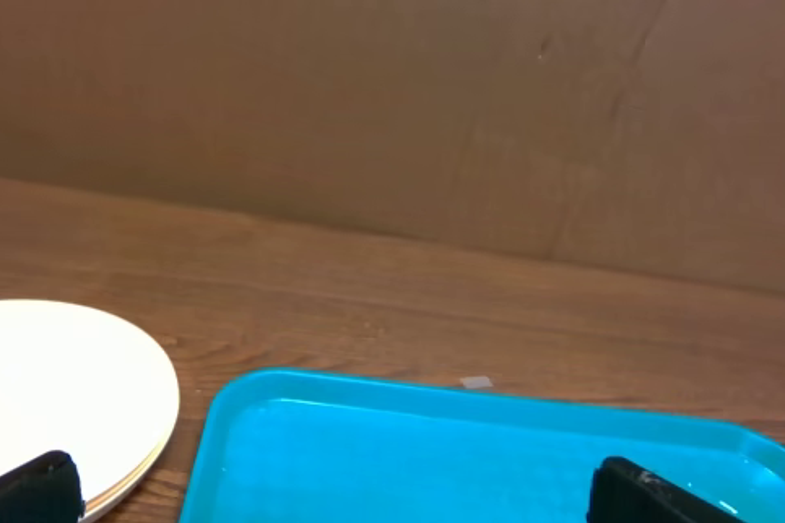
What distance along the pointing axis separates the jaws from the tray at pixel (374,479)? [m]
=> 0.156 m.
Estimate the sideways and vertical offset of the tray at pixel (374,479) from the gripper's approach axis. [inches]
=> 0.9 in right; 6.3 in down.
